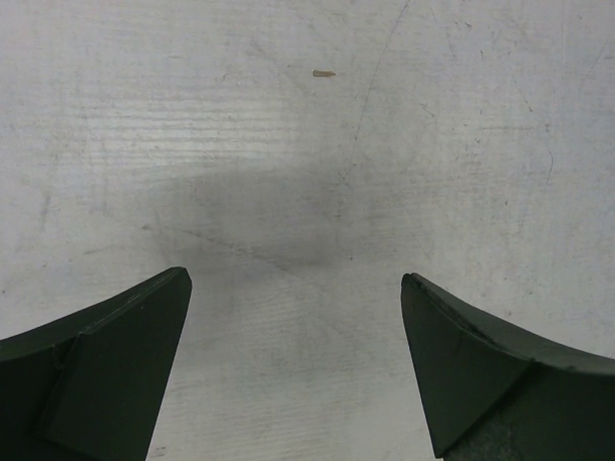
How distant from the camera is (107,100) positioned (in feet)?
0.63

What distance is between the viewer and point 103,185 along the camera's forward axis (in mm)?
198

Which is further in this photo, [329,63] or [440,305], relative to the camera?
[329,63]

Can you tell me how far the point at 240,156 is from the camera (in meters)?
0.21

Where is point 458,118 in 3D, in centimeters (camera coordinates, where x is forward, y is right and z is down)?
(23.3, 9.0, -6.6)

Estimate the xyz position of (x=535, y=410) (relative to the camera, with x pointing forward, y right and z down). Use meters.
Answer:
(0.061, 0.036, 0.028)

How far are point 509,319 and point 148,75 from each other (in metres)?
0.26

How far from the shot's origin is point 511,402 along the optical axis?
0.226 ft

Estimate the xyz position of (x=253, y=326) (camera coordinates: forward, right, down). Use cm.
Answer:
(22.5, -3.1, 5.5)

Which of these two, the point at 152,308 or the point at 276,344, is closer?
the point at 152,308

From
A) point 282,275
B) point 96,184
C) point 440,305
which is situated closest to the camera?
point 440,305

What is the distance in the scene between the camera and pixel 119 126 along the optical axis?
0.20m

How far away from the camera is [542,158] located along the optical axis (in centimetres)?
24.9

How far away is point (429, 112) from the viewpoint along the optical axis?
0.23 m

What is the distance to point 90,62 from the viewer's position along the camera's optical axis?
0.617 ft

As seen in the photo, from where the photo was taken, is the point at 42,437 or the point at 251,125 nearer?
the point at 42,437

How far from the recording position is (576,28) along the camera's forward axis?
0.788 ft

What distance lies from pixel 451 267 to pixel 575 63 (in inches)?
5.82

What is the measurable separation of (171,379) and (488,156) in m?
0.23

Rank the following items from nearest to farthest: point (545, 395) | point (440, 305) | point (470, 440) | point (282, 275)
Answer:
point (545, 395)
point (470, 440)
point (440, 305)
point (282, 275)

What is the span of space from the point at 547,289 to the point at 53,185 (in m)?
0.30

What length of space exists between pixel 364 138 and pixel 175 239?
0.386ft

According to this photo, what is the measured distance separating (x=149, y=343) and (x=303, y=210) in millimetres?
124
